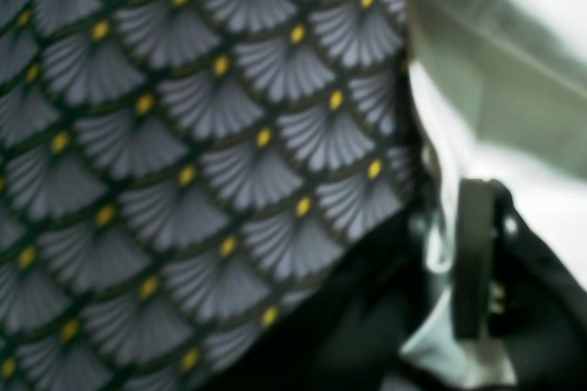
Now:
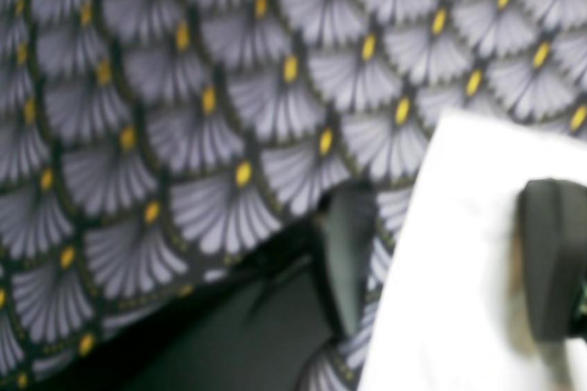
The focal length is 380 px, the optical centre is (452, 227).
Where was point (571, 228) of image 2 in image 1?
moved
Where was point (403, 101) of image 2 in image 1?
out of view
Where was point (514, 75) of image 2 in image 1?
out of view
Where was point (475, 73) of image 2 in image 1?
out of view
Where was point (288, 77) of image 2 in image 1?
out of view
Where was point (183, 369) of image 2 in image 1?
on the gripper
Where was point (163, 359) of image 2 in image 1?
on the gripper
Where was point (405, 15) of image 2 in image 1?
out of view
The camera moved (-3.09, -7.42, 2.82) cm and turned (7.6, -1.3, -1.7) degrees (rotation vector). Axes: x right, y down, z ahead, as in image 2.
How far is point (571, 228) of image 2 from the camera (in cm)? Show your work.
Match in image 1: it moved, so can't triangulate
Depth ≈ 8.2 cm
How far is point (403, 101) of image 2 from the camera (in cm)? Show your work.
Match in image 1: out of view, so can't triangulate
Depth ≈ 13.0 cm
